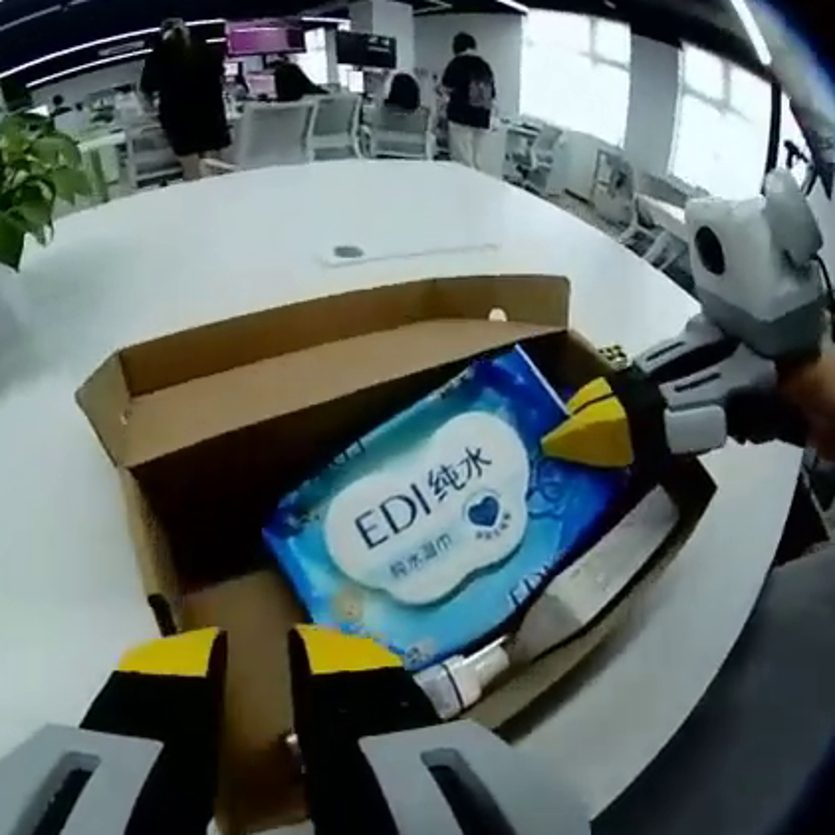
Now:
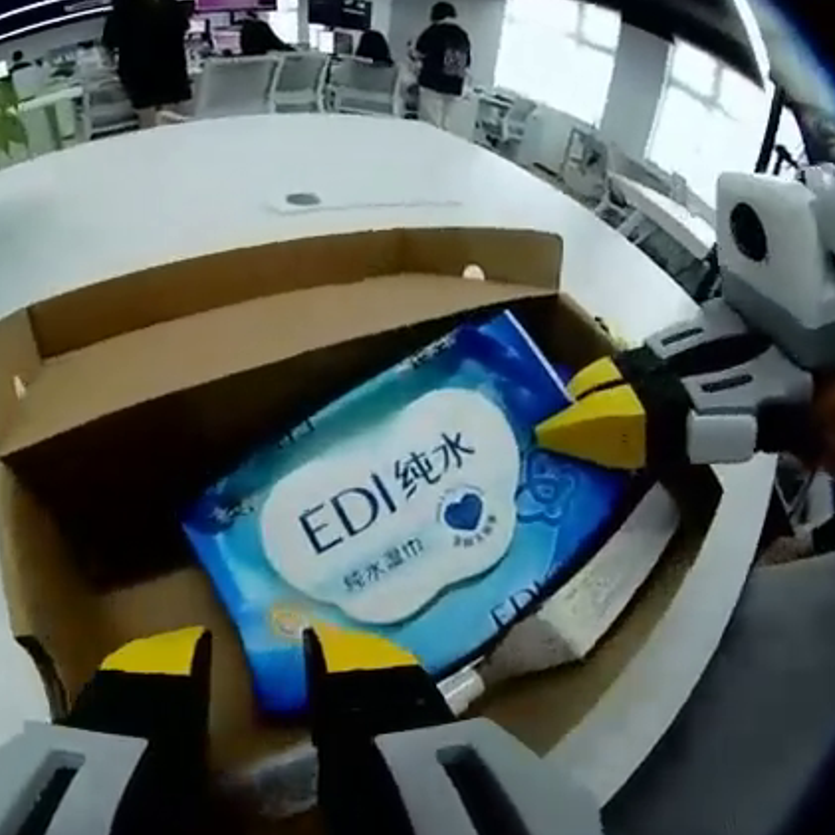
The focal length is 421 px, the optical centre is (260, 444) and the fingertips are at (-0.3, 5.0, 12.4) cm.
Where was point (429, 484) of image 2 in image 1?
[456, 490]
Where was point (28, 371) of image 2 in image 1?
[126, 405]
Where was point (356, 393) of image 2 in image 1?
[397, 419]
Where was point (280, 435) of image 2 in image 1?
[337, 454]
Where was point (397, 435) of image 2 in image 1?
[431, 451]
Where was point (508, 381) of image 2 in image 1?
[519, 404]
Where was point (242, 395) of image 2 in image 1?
[309, 424]
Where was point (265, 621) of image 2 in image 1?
[330, 604]
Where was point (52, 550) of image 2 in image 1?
[163, 546]
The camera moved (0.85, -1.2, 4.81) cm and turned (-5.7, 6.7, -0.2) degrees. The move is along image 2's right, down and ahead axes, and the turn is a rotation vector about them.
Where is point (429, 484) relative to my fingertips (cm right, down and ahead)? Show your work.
Same point in image 1: (456, 490)
Lens distortion: significant, but it mostly cancels in the depth
With the camera's turn undone = (456, 490) rotated by (5.7, -6.7, 0.2) degrees = (398, 447)
Disparity in y = 447 - 484 = -37 px
Pixels from centre = 447 - 444 = 3 px
Depth = (focal length · move down - pixels from centre · move ahead) / disparity = (421 · (-1.2) - 3 · 4.81) / (-37) = (-505.2 - 14.43) / (-37) = -519.63 / (-37) = 14.0 cm
Right of the camera ≈ 6.0 cm
Down from the camera ≈ 1.4 cm
Offset = (right, down, depth) - fingertips = (6.0, 1.4, 14.0) - (-0.3, 5.0, 12.4) = (6.3, -3.6, 1.6) cm
Between the fingers? no
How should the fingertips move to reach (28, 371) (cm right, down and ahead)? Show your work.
Same point in image 1: (126, 405)
Lens distortion: too large to triangulate
Depth ≈ 20.5 cm
Right of the camera ≈ -12.9 cm
Down from the camera ≈ -4.0 cm
Offset = (right, down, depth) - fingertips = (-12.9, -4.0, 20.5) - (-0.3, 5.0, 12.4) = (-12.6, -9.0, 8.1) cm
Between the fingers? no
